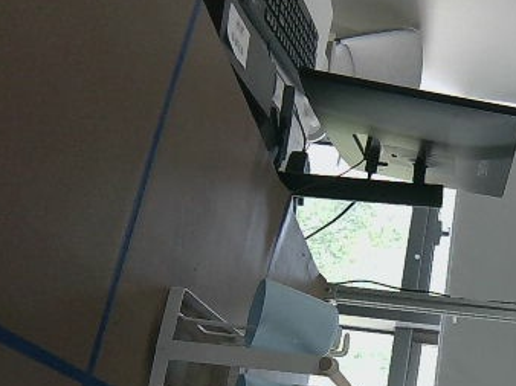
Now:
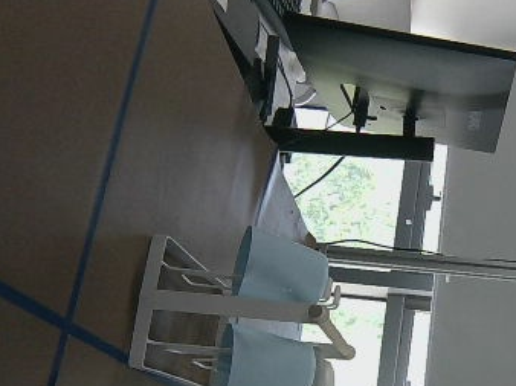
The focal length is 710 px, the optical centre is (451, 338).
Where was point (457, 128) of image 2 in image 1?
[466, 175]
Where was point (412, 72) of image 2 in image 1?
[424, 125]
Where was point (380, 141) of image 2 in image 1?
[391, 188]
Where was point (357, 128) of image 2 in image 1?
[369, 175]
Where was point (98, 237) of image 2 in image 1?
[119, 293]
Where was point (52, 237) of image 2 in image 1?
[77, 296]
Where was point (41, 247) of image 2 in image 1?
[67, 307]
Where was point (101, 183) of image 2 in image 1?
[124, 242]
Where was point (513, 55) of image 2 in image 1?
out of view
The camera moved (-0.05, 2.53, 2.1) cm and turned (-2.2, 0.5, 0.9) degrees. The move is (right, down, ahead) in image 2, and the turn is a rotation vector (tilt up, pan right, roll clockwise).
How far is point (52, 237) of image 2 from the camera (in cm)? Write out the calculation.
Same point in image 1: (77, 296)
Lens distortion: small
Corrected for the turn = (77, 296) rotated by (2.2, -0.5, -0.9) degrees = (67, 274)
Disparity in y = 274 − 237 = 37 px
Pixels from centre = 274 − 338 = -64 px
Depth = (focal length × move down − pixels from centre × move ahead) / disparity = (710 × 2.53 − (-64) × 2.1) / 37 = (1796.3 − (-134.4)) / 37 = 1930.7 / 37 = 52.2 cm
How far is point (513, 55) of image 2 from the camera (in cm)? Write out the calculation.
Same point in image 1: out of view, so can't triangulate
Depth by eye ≈ 94.3 cm
